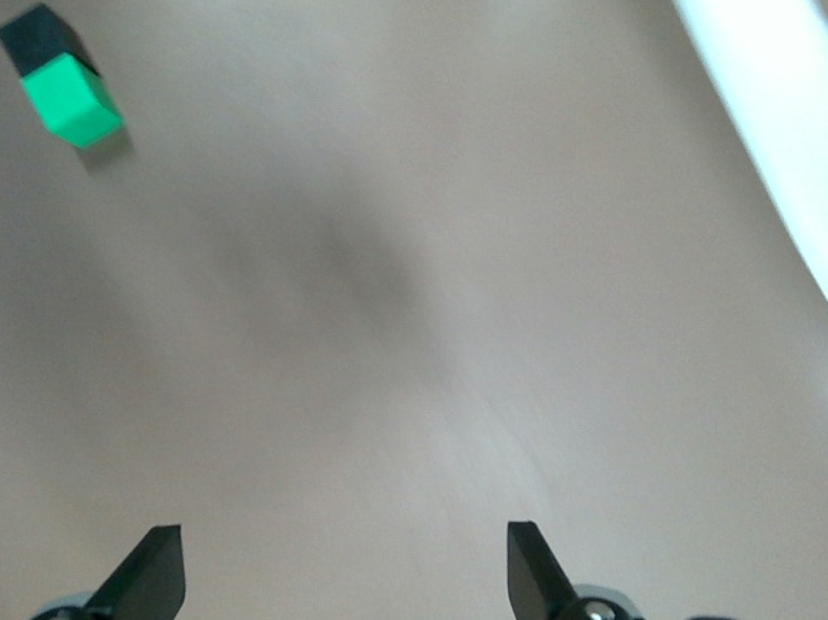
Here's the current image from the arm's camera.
> State whether the green cube appears left or right of the gripper.
left
> how far ahead of the gripper tips is the green cube along its axis
Report lengths in mm.
189
> In the wrist camera, up or down from the end effector centerline, how far is the green cube (mm)?
up: 178
